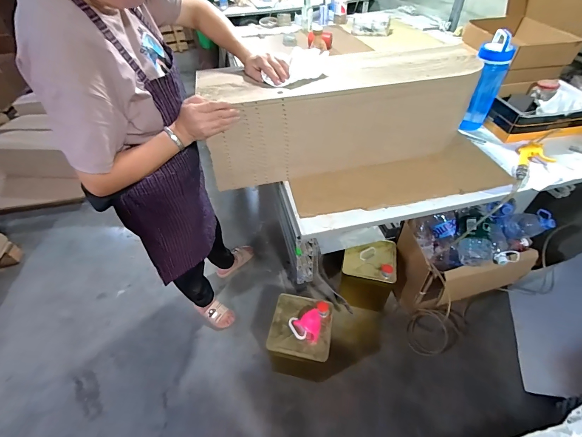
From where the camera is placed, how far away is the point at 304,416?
118.4 centimetres

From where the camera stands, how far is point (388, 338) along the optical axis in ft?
4.511

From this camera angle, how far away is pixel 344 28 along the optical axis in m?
1.949

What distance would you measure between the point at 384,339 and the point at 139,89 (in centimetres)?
138.4

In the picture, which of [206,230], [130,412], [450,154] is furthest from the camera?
[130,412]

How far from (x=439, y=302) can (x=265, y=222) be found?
3.957 feet

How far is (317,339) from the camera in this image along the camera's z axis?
109.7 centimetres

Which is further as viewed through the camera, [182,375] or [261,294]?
[261,294]

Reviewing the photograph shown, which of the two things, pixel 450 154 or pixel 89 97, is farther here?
pixel 450 154

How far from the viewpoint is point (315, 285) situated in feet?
5.204

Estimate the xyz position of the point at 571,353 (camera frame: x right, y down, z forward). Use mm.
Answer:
(1237, 596, 1262)

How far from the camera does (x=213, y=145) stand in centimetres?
71.2

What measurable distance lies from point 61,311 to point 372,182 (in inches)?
72.18

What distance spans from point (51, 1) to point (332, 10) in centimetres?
215.0

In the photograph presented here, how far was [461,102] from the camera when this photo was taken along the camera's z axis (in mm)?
832

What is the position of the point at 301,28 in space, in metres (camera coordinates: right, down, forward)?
(0.076, -1.326, 1.993)

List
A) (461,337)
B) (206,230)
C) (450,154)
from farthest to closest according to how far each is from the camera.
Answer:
(461,337)
(206,230)
(450,154)

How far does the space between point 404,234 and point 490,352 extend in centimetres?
68.1

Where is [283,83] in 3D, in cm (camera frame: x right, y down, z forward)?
(-1.9, -34.2, 72.2)

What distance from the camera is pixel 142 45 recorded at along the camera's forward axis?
65.6 centimetres

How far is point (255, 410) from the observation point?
123.8cm

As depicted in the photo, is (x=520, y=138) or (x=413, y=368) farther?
(x=413, y=368)

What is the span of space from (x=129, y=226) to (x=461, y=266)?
118.8 centimetres
